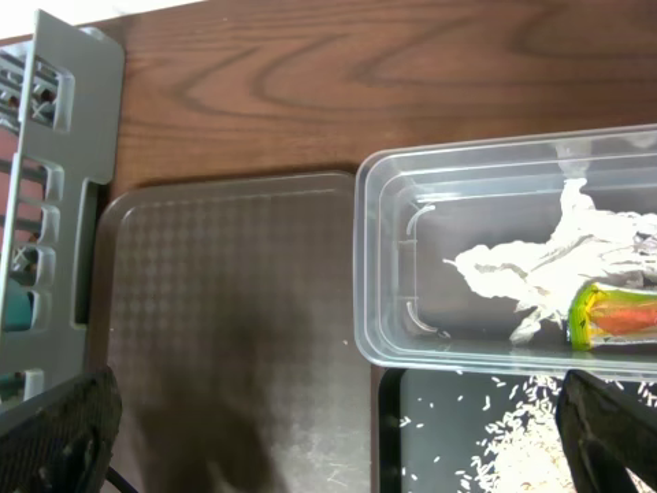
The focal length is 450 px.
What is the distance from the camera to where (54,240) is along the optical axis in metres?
0.418

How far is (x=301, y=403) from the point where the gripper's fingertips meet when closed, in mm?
299

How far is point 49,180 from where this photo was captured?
41.7 cm

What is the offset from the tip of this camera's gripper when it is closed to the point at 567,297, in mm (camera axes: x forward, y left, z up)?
(205, -162, -1)

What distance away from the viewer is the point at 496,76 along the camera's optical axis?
365mm

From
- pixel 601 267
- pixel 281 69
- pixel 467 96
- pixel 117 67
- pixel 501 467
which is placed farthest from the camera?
pixel 117 67

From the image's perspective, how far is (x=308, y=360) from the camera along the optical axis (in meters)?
0.380

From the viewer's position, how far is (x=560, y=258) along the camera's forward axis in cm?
30.3

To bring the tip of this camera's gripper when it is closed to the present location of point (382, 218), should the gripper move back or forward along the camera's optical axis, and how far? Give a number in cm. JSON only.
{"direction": "forward", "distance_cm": 20.3}

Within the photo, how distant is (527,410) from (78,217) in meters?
0.437

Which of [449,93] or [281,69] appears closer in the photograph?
[449,93]

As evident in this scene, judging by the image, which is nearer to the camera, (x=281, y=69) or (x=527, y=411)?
(x=527, y=411)

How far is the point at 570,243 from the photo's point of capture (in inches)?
12.04

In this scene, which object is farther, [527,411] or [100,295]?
[100,295]

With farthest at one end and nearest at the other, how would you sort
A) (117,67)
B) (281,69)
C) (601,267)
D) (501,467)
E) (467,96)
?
(117,67), (281,69), (467,96), (501,467), (601,267)

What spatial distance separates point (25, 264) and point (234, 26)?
0.305m

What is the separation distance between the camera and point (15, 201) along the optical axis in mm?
379

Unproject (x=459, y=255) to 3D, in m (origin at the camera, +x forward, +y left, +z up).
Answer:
(0.337, -0.099, -0.007)

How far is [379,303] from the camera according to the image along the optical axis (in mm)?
274

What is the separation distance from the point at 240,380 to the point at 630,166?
35.3 centimetres

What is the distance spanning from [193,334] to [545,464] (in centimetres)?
30.9

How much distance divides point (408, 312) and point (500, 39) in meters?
0.241

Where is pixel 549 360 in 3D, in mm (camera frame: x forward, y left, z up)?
(249, -125, -65)

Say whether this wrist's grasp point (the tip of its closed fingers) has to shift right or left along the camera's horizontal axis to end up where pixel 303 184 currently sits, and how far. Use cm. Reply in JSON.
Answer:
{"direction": "left", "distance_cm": 2.3}

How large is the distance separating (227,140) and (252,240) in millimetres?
107

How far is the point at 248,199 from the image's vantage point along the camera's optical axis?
0.420 m

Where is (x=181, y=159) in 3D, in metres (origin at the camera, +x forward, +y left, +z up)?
(0.455, 0.150, 0.089)
